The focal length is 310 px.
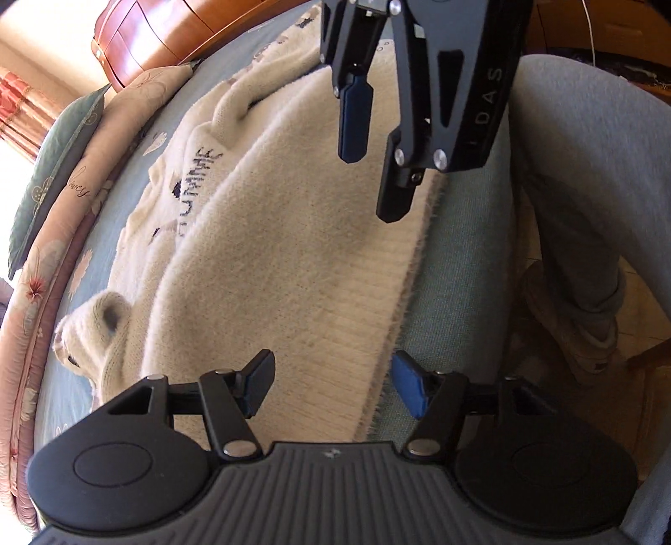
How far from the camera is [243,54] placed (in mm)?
590

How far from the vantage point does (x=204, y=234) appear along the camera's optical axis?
7.41 inches

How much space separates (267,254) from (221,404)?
0.405 ft

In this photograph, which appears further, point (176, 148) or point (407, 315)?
point (176, 148)

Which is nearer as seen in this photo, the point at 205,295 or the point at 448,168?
the point at 448,168

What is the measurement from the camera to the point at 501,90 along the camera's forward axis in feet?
0.222

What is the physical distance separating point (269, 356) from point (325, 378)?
4.4 centimetres

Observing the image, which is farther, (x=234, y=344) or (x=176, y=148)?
(x=176, y=148)

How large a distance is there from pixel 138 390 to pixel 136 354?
20.8 cm

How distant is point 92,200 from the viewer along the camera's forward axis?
718 mm

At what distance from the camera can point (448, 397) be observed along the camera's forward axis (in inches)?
3.33

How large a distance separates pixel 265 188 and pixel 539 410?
0.190 m

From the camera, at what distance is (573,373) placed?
40.3cm

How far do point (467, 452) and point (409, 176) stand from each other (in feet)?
0.348

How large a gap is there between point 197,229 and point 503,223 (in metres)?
0.194

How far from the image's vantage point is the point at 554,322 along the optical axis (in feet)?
1.397

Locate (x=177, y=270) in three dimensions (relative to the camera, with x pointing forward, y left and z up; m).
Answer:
(0.184, 0.100, 0.008)

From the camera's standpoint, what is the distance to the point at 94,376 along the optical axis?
287 mm

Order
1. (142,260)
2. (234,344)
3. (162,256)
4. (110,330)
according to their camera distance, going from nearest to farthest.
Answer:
(234,344)
(110,330)
(162,256)
(142,260)

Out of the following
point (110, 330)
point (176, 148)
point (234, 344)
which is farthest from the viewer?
point (176, 148)

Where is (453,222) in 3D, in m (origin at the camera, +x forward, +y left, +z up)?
(0.170, -0.071, 0.035)

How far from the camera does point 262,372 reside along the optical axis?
127 millimetres

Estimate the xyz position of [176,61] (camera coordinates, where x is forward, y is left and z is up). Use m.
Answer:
(0.920, 0.638, 0.908)
